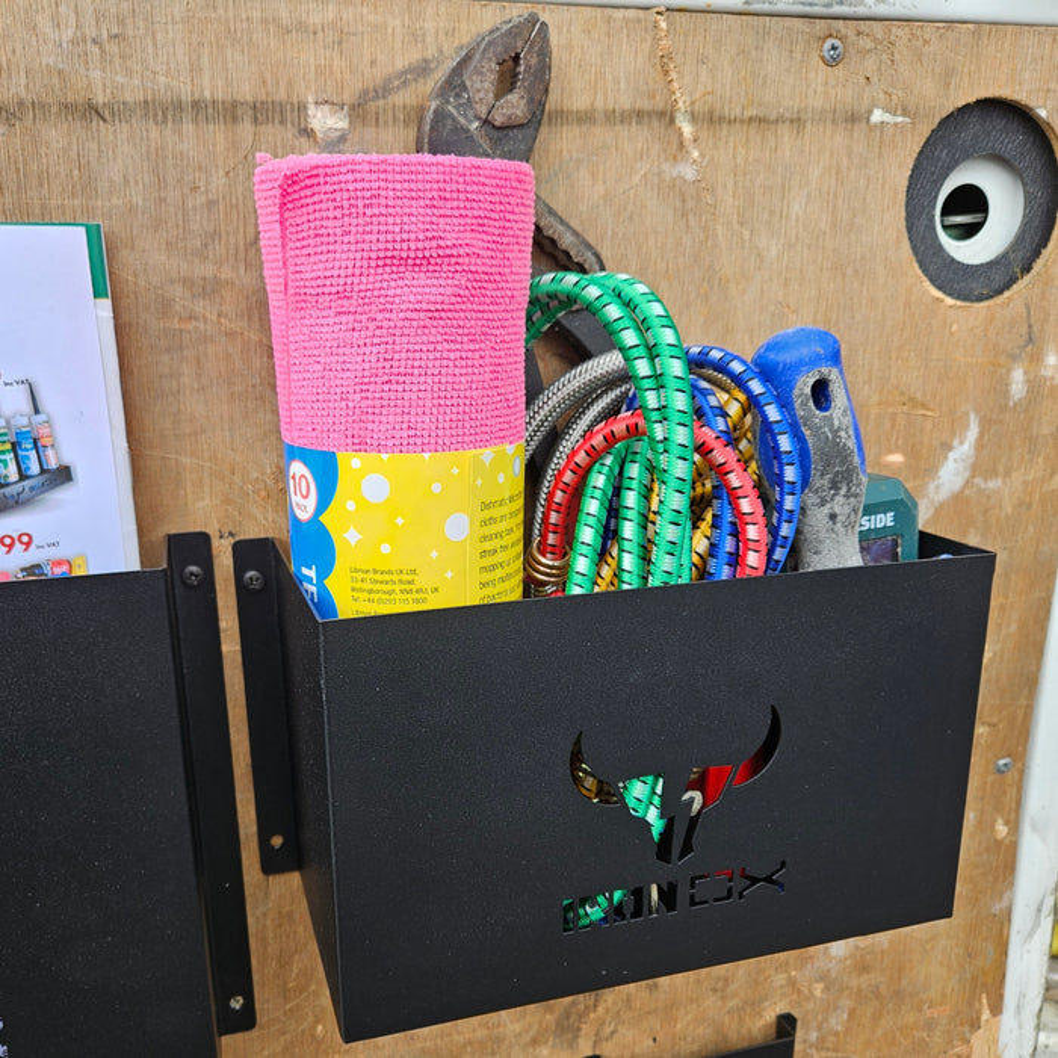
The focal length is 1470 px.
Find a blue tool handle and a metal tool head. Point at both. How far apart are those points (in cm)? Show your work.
Blue tool handle: pixel (819, 445), depth: about 64.0 cm
Metal tool head: pixel (491, 94), depth: about 70.2 cm
Gap across the image: about 22.4 cm
Depth gap = 70.2 - 64.0 = 6.2 cm
Distance = sqrt(gap across the image^2 + depth gap^2) = sqrt(22.4^2 + 6.2^2) = 23.2 cm
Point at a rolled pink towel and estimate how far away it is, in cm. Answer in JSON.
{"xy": [399, 372], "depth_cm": 58.8}
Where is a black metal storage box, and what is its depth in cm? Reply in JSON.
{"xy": [641, 697], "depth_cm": 62.4}
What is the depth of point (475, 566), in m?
0.61
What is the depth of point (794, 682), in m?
0.64
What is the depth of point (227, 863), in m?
0.76
